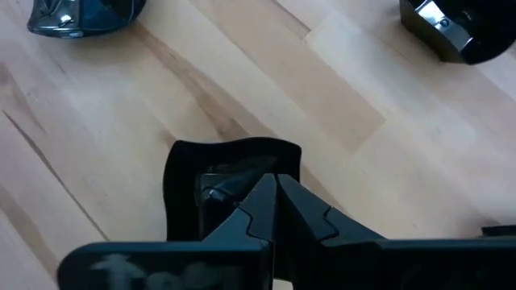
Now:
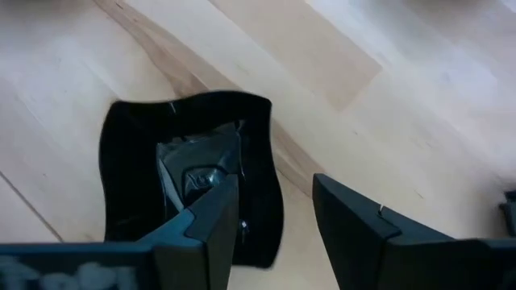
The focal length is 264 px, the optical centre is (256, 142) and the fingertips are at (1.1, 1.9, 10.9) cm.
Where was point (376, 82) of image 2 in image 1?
[381, 131]
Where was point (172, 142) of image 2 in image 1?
[219, 173]
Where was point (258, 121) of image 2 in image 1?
[290, 162]
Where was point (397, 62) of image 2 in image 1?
[399, 116]
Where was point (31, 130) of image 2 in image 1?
[97, 157]
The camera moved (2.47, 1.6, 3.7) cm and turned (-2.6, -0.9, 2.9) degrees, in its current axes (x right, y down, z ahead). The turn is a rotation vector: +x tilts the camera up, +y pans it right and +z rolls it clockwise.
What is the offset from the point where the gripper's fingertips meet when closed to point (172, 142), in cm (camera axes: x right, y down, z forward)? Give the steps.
Match in image 1: (219, 173)
Lens distortion: small
With the camera's turn undone = (219, 173) rotated by (2.6, 0.9, -2.9) degrees = (225, 163)
Parallax in x = 225 - 172 = 53 px
Pixels from centre = 225 - 256 = -31 px
Depth = (focal length * move right - pixels from centre * move ahead) / parallax = (264 * 2.47 - (-31) * 3.7) / 53 = (652.08 - (-114.7)) / 53 = 766.78 / 53 = 14.5 cm
Right of the camera = (x - centre x) * depth / focal length = (172 - 256) * 14.5 / 264 = -4.6 cm
Down from the camera = (y - centre y) * depth / focal length = (142 - 142) * 14.5 / 264 = 0.0 cm
Offset = (right, down, depth) - fingertips = (-4.6, 0.0, 14.5) - (1.1, 1.9, 10.9) = (-5.7, -1.9, 3.6) cm
Between the fingers? no
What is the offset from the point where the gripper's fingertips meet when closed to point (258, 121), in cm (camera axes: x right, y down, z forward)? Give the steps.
Match in image 1: (290, 162)
Lens distortion: small
With the camera's turn undone = (290, 162) rotated by (2.6, 0.9, -2.9) degrees = (295, 148)
Parallax in x = 295 - 258 = 37 px
Pixels from centre = 295 - 256 = 39 px
Depth = (focal length * move right - pixels from centre * move ahead) / parallax = (264 * 2.47 - 39 * 3.7) / 37 = (652.08 - 144.3) / 37 = 507.78 / 37 = 13.7 cm
Right of the camera = (x - centre x) * depth / focal length = (258 - 256) * 13.7 / 264 = 0.1 cm
Down from the camera = (y - centre y) * depth / focal length = (121 - 142) * 13.7 / 264 = -1.1 cm
Offset = (right, down, depth) - fingertips = (0.1, -1.1, 13.7) - (1.1, 1.9, 10.9) = (-1.0, -3.0, 2.8) cm
Between the fingers? no
